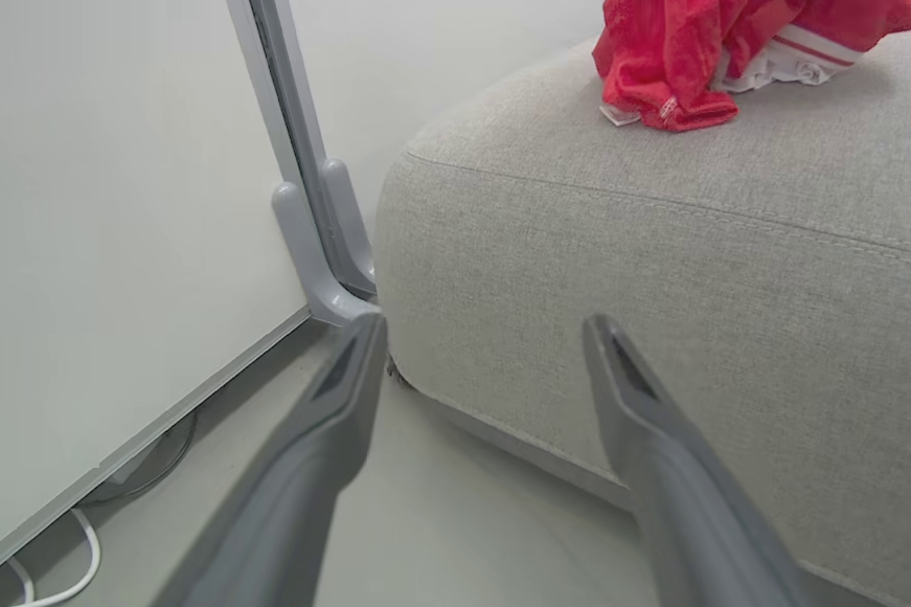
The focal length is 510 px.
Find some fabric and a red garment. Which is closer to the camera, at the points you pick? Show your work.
Fabric: at (870, 260), depth ≈ 23.8 cm
Red garment: at (703, 1), depth ≈ 27.1 cm
Depths: 23.8 < 27.1
Answer: fabric
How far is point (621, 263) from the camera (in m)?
0.30
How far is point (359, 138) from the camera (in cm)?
68.5
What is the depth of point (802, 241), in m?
0.25
